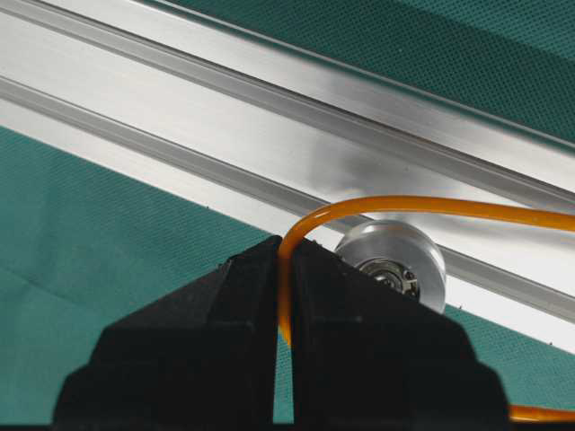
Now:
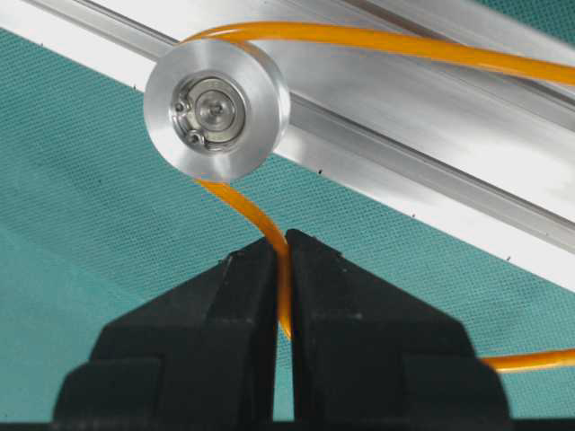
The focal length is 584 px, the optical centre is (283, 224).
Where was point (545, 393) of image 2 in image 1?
out of view
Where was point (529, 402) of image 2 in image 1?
out of view
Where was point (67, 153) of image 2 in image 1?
hidden
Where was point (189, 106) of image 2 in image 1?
hidden
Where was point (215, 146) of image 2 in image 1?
hidden
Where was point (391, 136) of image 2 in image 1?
[531, 279]
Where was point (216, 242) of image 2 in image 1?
hidden
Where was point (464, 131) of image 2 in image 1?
out of view
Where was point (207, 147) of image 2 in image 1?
hidden
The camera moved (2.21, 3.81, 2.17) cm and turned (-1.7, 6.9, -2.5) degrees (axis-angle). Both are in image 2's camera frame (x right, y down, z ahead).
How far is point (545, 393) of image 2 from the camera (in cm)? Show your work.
Match in image 1: out of view, so can't triangulate
Estimated depth ~ 22.6 cm
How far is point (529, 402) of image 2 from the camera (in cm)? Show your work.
Match in image 1: out of view, so can't triangulate
Estimated depth ~ 22.9 cm
